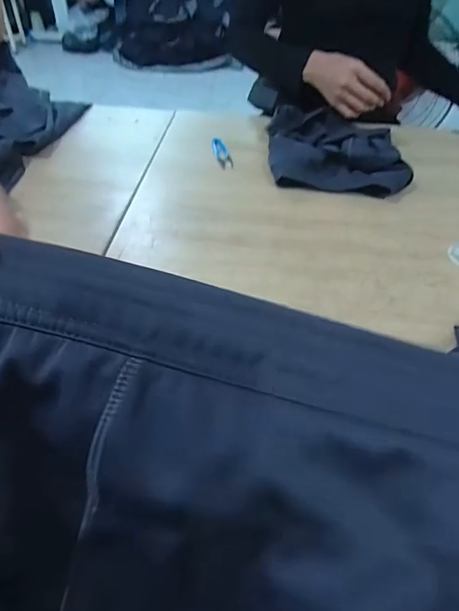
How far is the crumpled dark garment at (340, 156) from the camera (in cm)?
90.6
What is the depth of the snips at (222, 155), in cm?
94.8
